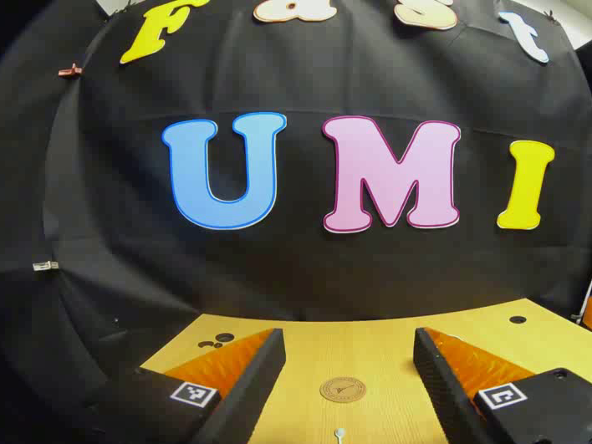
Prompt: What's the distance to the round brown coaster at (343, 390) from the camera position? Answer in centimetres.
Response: 42.4 cm

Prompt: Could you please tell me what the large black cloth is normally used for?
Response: As a plain backdrop.

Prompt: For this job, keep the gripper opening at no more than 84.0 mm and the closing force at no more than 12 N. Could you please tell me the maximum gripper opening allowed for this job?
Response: The maximum gripper opening is 84.0 mm.

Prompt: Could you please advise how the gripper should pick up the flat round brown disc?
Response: Grip it gently by its edges.

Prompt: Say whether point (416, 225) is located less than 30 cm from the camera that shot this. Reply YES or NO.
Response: NO

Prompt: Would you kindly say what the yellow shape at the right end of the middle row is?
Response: It is a yellow cut-out letter I.

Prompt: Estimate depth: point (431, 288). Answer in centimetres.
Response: 66.8 cm

